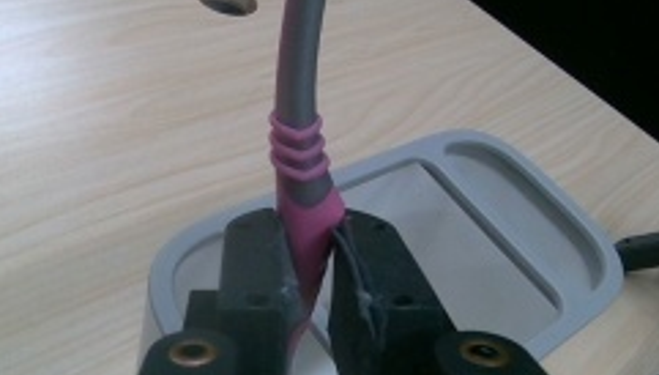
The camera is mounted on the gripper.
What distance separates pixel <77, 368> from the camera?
About 8.9 inches.
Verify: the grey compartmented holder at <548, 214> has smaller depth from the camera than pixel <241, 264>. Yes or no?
No.
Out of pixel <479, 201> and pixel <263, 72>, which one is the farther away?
Pixel <263, 72>.
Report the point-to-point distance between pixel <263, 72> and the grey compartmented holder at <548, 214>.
About 9.3 inches.
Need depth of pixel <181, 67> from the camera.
About 14.9 inches.
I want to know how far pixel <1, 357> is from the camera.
About 8.6 inches.
